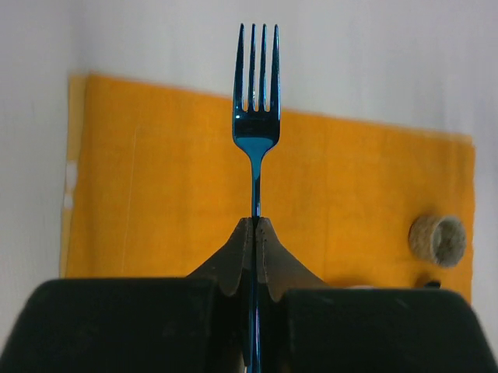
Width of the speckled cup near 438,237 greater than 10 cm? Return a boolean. false
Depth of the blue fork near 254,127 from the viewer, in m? I'd estimate 0.14 m.
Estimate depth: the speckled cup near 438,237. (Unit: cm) About 44 cm.
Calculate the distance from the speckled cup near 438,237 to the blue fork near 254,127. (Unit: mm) roughly 421 mm
